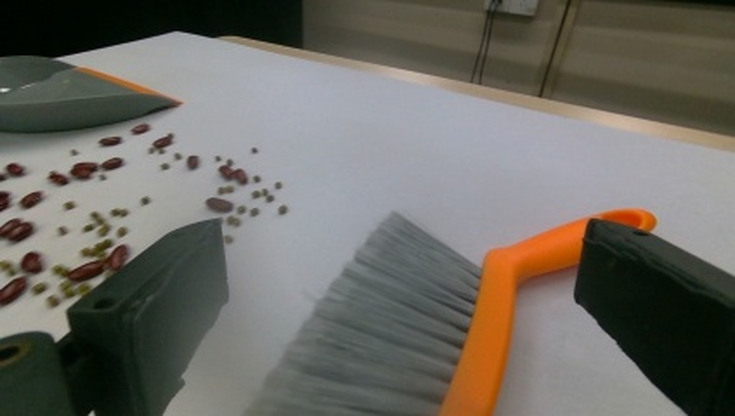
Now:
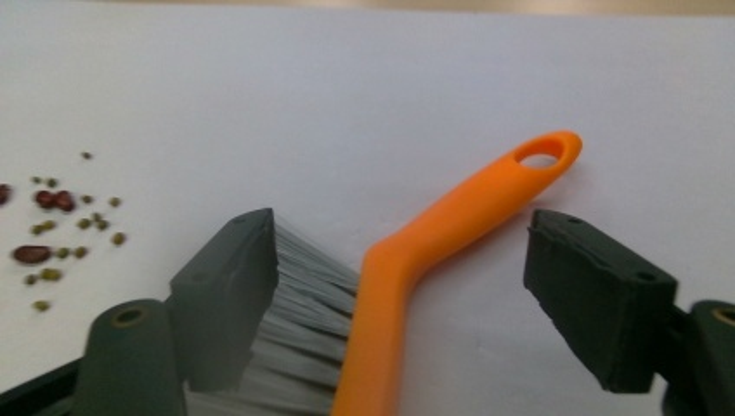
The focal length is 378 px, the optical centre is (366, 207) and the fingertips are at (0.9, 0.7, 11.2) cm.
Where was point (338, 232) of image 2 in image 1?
[453, 242]
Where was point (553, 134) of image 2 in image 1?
[634, 208]
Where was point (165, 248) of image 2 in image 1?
[318, 223]
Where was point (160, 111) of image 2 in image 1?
[309, 133]
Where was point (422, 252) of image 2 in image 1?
[527, 262]
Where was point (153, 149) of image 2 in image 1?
[305, 157]
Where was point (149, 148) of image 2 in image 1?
[302, 155]
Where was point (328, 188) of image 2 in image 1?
[444, 211]
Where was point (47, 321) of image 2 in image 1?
[231, 250]
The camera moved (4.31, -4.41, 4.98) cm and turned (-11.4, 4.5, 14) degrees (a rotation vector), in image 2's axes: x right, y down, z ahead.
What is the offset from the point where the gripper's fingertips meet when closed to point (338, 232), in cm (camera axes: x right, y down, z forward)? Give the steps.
Same point in image 1: (453, 242)
Lens distortion: small
Without the rotation = (453, 242) rotated by (11.4, -4.5, -14) degrees = (420, 149)
Shift in y = 149 − 232 = -83 px
Pixels from centre = 149 − 207 = -58 px
Depth = (focal length × move down − pixels from centre × move ahead) / shift = (378 × (-4.41) − (-58) × 4.98) / (-83) = (-1666.98 − (-288.84)) / (-83) = -1378.14 / (-83) = 16.6 cm
Right of the camera = (x − centre x) × depth / focal length = (338 − 366) × 16.6 / 378 = -1.2 cm
Down from the camera = (y − centre y) × depth / focal length = (232 − 207) × 16.6 / 378 = 1.1 cm
Offset = (right, down, depth) − fingertips = (-1.2, 1.1, 16.6) − (0.9, 0.7, 11.2) = (-2.1, 0.4, 5.4) cm
Between the fingers? no
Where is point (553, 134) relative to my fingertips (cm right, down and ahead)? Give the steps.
Same point in image 1: (634, 208)
Lens distortion: small
Without the rotation = (634, 208) rotated by (11.4, -4.5, -14) degrees = (584, 73)
Shift in y = 73 − 134 = -61 px
Pixels from centre = 73 − 207 = -134 px
Depth = (focal length × move down − pixels from centre × move ahead) / shift = (378 × (-4.41) − (-134) × 4.98) / (-61) = (-1666.98 − (-667.32)) / (-61) = -999.66 / (-61) = 16.4 cm
Right of the camera = (x − centre x) × depth / focal length = (553 − 366) × 16.4 / 378 = 8.1 cm
Down from the camera = (y − centre y) × depth / focal length = (134 − 207) × 16.4 / 378 = -3.2 cm
Offset = (right, down, depth) − fingertips = (8.1, -3.2, 16.4) − (0.9, 0.7, 11.2) = (7.2, -3.9, 5.2) cm
Between the fingers? no
